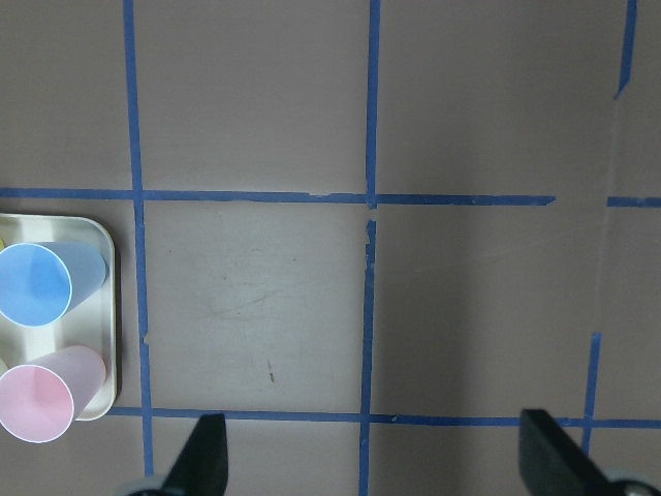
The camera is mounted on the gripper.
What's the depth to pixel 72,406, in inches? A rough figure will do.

17 in.

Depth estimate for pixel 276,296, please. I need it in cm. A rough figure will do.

50 cm.

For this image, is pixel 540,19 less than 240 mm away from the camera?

No.

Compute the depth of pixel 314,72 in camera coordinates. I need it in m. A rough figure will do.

0.47 m.

